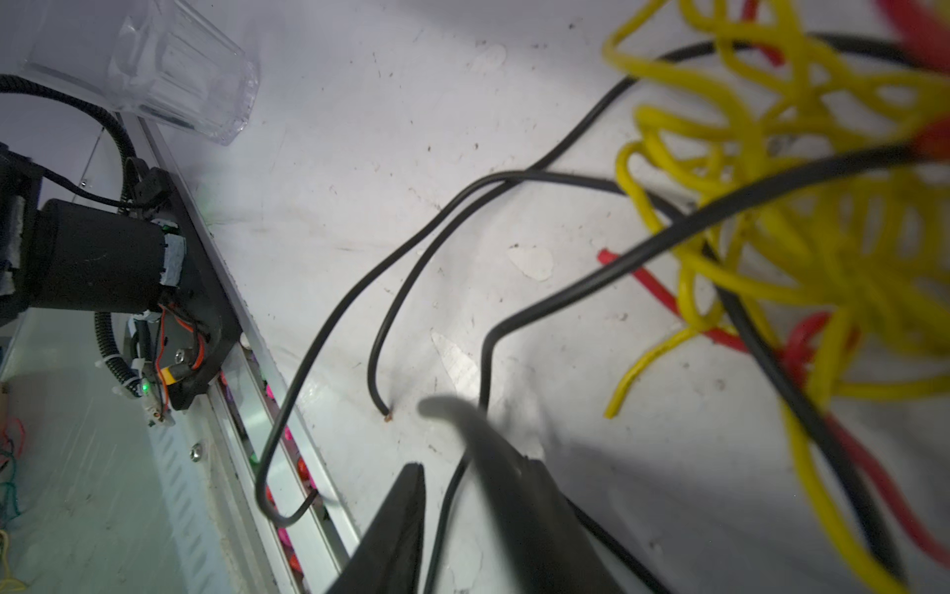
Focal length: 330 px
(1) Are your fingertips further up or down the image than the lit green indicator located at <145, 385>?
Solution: down
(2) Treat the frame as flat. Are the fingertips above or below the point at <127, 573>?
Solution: above
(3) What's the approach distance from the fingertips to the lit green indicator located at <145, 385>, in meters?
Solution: about 0.108 meters
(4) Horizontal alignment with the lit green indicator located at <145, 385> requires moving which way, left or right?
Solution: left
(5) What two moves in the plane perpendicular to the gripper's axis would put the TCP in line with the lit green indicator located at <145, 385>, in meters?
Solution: 0.210 meters to the left / 0.064 meters down
